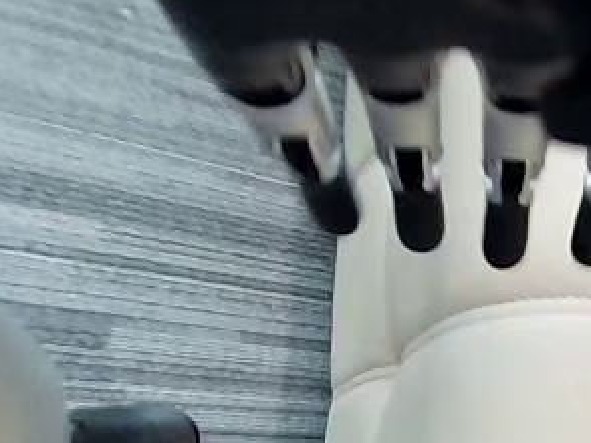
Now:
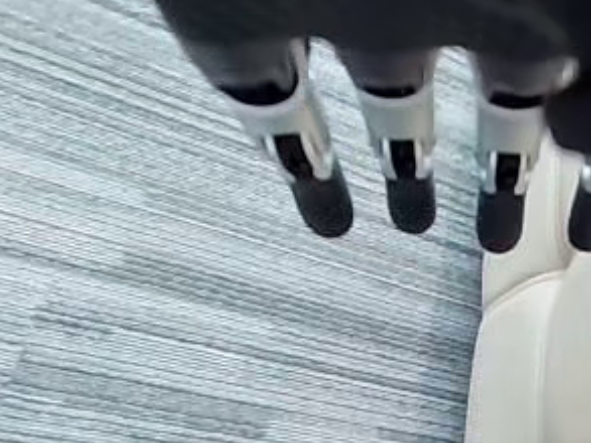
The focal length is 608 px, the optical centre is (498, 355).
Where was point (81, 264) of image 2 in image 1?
out of view
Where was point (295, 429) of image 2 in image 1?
[142, 337]
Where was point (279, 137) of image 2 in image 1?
on the gripper
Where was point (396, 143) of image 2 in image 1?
on the gripper
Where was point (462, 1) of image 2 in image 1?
on the gripper
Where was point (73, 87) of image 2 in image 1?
out of view
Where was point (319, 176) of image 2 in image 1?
on the gripper
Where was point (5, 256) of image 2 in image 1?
out of view
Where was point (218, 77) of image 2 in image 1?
on the gripper
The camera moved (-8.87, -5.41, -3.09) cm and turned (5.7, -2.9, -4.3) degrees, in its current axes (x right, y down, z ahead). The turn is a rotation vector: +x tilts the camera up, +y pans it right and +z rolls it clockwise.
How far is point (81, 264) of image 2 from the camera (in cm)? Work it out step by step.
Match in image 1: out of view, so can't triangulate
Depth by eye ≈ 53.2 cm
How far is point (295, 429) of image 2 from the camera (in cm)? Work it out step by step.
Match in image 1: (142, 337)
Lens distortion: small
With the camera's turn undone = (142, 337) rotated by (-5.7, 2.9, 4.3) degrees = (182, 372)
Shift in x = 182 - 295 = -113 px
Pixels from centre = 182 - 498 = -316 px
Depth = (focal length × move right - pixels from centre × move ahead) / shift = (608 × (-8.87) - (-316) × (-3.09)) / (-113) = (-5392.96 - 976.44) / (-113) = -6369.4 / (-113) = 56.4 cm
